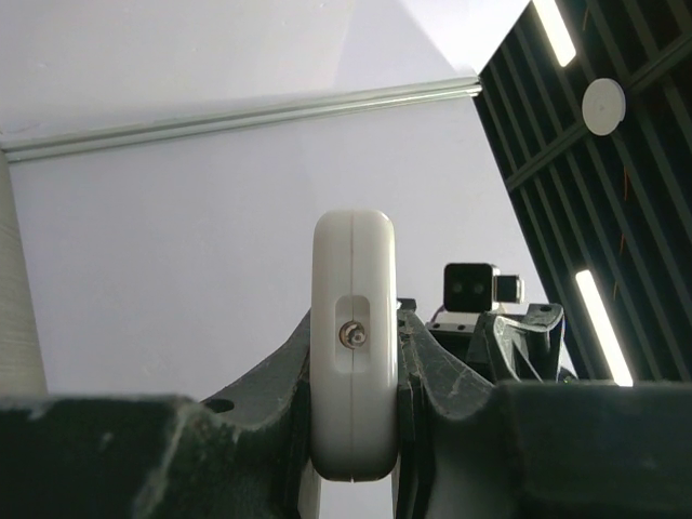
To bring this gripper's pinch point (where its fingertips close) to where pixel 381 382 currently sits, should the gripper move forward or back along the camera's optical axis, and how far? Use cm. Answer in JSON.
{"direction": "back", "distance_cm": 6.1}

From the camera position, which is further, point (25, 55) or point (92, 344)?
point (92, 344)

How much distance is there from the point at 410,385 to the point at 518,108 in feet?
9.539

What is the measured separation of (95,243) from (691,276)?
2.197 metres

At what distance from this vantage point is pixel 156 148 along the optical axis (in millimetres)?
895

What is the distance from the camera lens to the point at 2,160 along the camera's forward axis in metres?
0.781

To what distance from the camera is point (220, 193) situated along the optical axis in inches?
35.35

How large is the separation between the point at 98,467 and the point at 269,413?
0.132ft

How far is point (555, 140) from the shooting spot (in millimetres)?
2426

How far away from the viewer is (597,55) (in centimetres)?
217.9

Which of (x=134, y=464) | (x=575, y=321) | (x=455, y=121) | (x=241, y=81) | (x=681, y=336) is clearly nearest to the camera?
(x=134, y=464)

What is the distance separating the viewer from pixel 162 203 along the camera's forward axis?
87.1 centimetres

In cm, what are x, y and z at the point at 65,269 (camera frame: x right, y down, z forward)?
(-47.0, 1.7, 80.8)

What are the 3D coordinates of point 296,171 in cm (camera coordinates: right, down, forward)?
(-9.7, -17.6, 94.0)

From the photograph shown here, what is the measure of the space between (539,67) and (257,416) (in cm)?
284.4

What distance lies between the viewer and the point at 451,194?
0.999m

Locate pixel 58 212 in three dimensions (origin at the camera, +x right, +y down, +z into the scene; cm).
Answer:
(-49.4, -8.1, 83.0)

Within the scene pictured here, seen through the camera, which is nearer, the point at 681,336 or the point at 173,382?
the point at 173,382

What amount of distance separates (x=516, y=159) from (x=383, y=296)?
290.9 centimetres

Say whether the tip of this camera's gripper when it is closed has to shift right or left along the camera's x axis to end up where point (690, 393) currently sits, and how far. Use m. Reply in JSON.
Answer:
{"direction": "right", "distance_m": 0.020}

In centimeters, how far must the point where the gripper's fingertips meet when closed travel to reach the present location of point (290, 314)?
72.8

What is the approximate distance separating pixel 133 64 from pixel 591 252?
2.297 metres

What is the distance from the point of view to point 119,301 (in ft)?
2.664

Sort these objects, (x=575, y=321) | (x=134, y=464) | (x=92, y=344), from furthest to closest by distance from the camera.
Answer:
(x=575, y=321), (x=92, y=344), (x=134, y=464)

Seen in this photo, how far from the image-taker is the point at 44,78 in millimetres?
703

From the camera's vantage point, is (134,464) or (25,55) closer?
(134,464)

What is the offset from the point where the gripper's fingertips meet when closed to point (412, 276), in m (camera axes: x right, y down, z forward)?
(0.129, 0.015, 0.784)
